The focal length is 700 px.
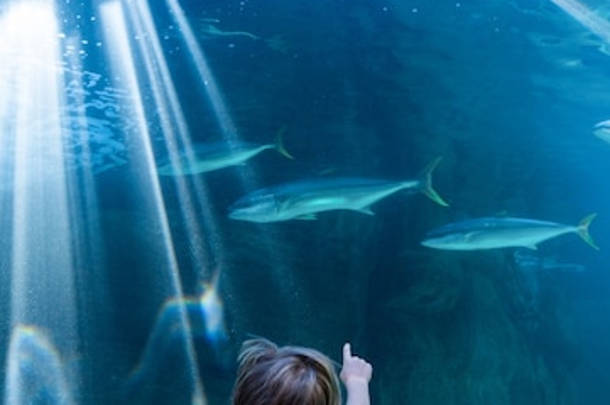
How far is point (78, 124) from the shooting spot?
15540 mm

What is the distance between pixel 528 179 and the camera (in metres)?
15.0

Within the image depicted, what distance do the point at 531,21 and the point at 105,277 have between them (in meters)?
8.47

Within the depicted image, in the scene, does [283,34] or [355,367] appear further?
[283,34]

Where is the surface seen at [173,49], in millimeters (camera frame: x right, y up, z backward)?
(-2331, 2700, -12389)

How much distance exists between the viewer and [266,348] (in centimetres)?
168

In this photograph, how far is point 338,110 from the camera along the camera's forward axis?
13.2 metres

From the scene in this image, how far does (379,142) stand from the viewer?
45.0ft

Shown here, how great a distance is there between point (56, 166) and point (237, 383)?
17315 millimetres

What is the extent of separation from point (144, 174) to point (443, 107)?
633 cm

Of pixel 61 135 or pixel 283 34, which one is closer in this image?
pixel 283 34

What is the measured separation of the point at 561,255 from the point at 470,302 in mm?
9924

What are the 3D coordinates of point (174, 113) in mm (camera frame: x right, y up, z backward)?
(-2559, 1739, -13740)

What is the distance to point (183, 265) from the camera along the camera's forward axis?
11.6 metres

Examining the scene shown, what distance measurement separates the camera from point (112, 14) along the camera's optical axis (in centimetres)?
1167

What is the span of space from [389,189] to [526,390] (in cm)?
563

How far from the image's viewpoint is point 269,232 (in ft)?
36.8

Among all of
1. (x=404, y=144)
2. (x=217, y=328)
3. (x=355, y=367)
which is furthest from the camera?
(x=404, y=144)

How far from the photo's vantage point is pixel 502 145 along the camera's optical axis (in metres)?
14.8

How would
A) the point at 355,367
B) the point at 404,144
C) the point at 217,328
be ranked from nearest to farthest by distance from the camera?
the point at 355,367, the point at 217,328, the point at 404,144

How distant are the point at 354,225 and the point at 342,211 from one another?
30cm

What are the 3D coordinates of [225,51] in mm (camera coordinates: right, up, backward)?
(-1417, 2692, -12489)
